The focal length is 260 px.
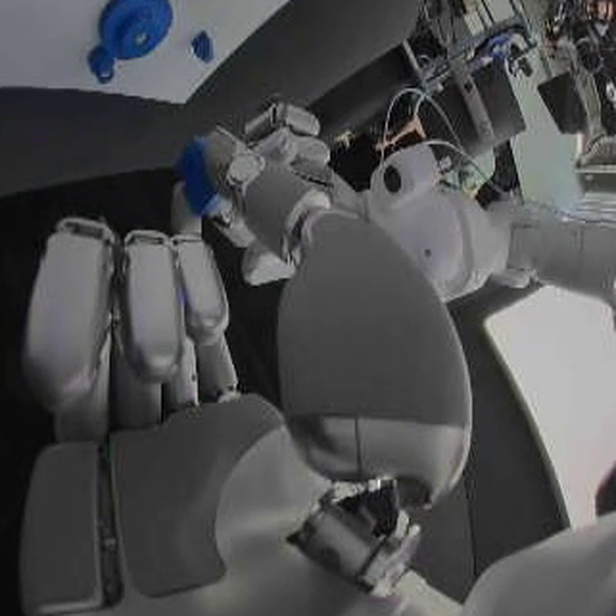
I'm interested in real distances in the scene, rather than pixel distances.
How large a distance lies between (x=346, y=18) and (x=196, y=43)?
0.828 feet

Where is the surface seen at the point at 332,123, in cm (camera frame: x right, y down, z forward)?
(15.9, -73.5, 118.5)

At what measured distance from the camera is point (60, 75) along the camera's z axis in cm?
10.1

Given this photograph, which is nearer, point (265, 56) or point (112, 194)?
point (265, 56)

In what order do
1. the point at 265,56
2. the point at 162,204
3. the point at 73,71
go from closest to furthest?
the point at 73,71, the point at 265,56, the point at 162,204

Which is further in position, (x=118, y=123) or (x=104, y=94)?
(x=118, y=123)

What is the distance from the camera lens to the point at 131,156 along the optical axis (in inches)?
12.25

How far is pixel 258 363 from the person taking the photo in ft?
3.722

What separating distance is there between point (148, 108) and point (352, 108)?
116.3cm

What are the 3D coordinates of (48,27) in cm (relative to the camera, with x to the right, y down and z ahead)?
(-16.0, -14.2, 6.3)

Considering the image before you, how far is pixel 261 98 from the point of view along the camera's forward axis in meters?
0.407

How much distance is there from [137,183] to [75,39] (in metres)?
0.743

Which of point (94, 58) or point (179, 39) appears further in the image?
point (179, 39)

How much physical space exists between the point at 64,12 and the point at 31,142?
145 millimetres

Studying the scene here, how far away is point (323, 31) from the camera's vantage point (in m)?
0.300

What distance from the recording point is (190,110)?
0.306m

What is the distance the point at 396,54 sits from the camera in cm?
98.8

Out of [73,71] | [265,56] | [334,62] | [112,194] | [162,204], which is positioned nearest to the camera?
[73,71]

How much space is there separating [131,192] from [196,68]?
62.8 centimetres

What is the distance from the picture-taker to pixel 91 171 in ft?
0.876

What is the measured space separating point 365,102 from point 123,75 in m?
1.247

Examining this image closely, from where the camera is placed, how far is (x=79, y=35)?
0.287 feet

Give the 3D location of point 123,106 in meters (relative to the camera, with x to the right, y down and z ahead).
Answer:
(-0.201, -0.179, 0.199)
